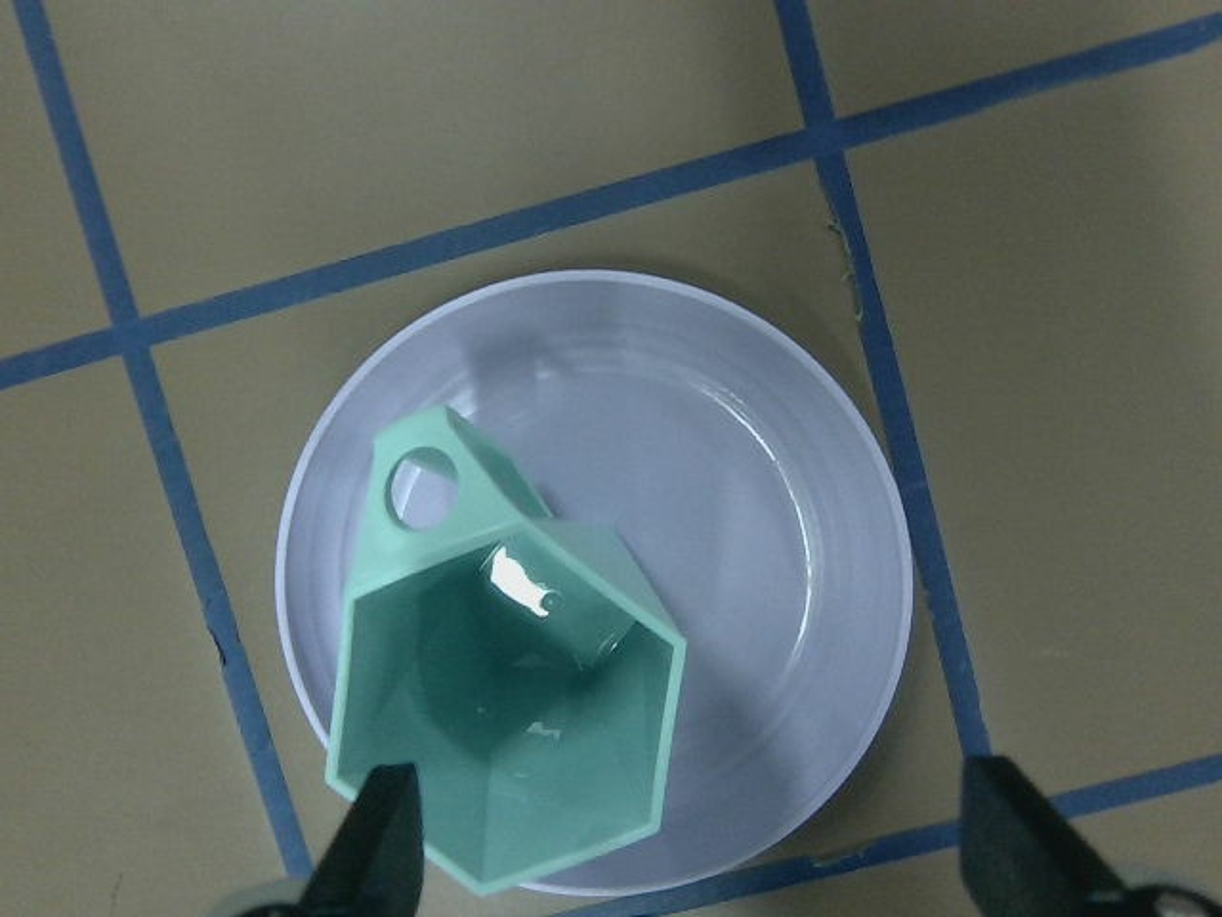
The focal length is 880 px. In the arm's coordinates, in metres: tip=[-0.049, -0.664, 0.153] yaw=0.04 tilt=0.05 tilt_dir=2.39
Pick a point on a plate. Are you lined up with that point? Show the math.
Plate: at (655, 409)
Going straight down, the gripper lands at: (676, 695)
Offset right in the picture ≈ -0.003 m
Offset up in the picture ≈ 0.065 m
Picture right, in the arm's axes = (cos(yaw), sin(yaw)) = (cos(0.04), sin(0.04)) = (0.999, 0.040)
Picture up, in the arm's axes = (-sin(yaw), cos(yaw)) = (-0.040, 0.999)
Move = offset right × picture right + offset up × picture up = -0.003 × (0.999, 0.040) + 0.065 × (-0.040, 0.999) = (-0.006, 0.065) m
Target = tip + move = (-0.049, -0.664) + (-0.006, 0.065) = (-0.055, -0.599) m
Distance to move = √((-0.006)² + 0.065²) = 0.065 m
Lined up (within 0.02 m)? 0.065 ≥ 0.02, so no
